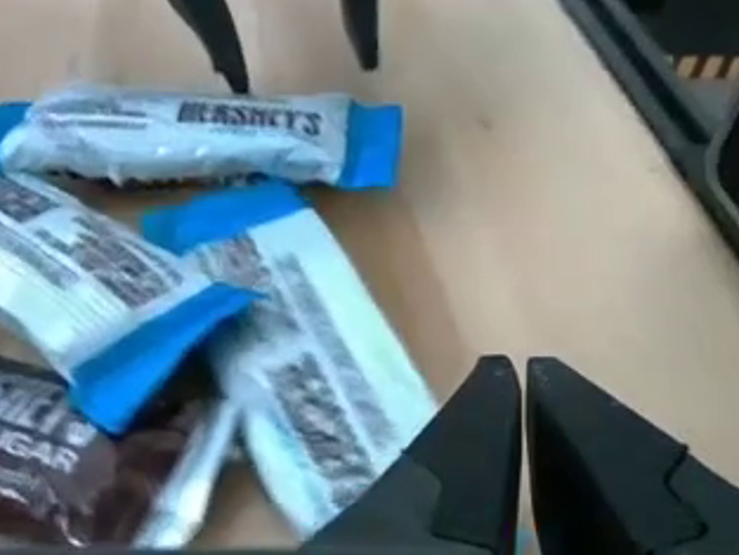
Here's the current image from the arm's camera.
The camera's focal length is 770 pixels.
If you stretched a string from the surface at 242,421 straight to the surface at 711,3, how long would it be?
2.017 m.

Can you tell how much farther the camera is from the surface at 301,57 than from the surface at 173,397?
0.085 m.

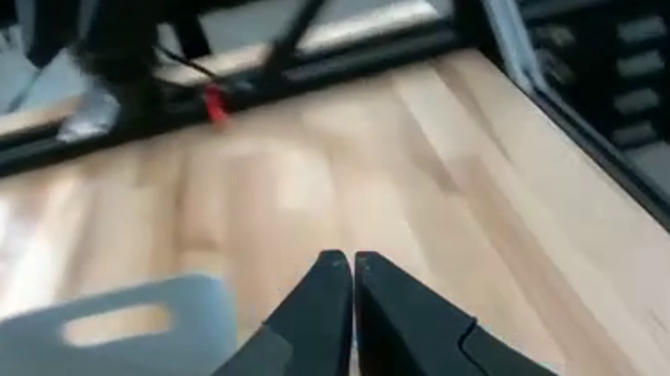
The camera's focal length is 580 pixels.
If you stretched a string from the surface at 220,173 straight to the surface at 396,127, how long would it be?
0.162 m.

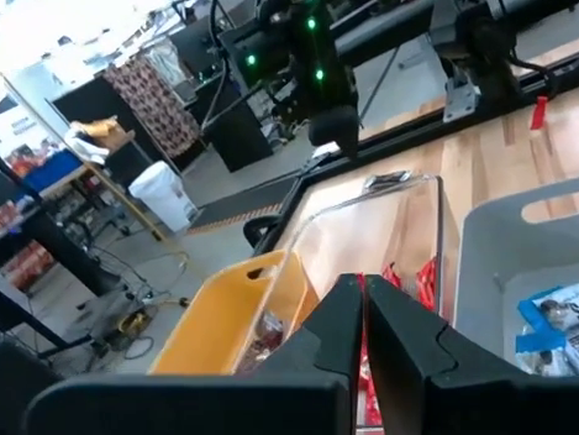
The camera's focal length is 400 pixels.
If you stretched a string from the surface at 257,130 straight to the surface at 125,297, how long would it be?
2.172 m.

